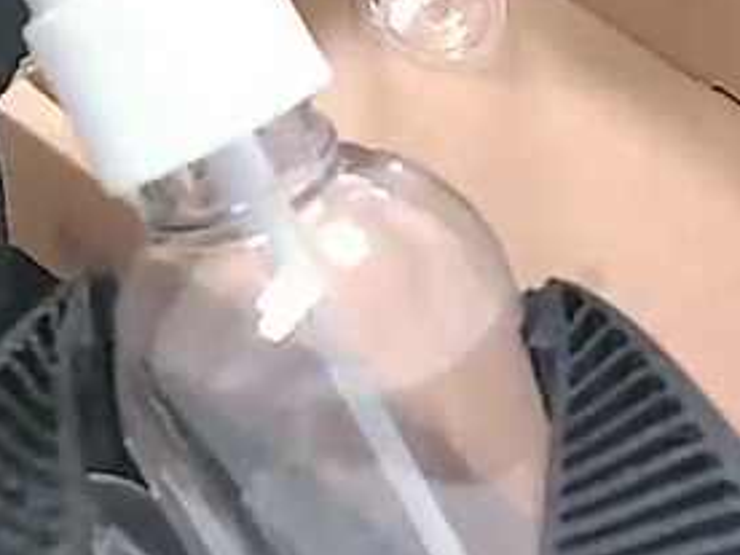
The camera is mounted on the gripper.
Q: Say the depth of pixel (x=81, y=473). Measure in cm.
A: 10.7
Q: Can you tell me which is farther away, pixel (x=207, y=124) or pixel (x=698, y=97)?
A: pixel (x=698, y=97)
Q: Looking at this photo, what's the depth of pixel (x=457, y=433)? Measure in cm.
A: 11.9
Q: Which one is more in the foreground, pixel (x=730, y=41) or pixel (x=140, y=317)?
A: pixel (x=140, y=317)
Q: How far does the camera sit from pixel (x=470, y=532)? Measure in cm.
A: 12.1
